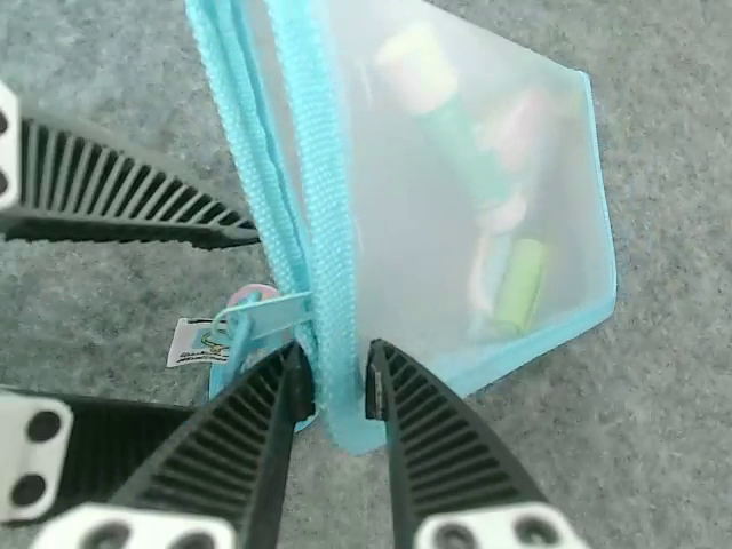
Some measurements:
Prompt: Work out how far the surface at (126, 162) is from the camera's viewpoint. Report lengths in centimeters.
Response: Approximately 13.1 cm.

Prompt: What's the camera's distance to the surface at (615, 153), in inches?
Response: Approximately 11.2 in.

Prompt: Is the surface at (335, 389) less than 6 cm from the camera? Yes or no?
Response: No.

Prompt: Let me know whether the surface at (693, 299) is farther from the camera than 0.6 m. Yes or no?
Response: No.

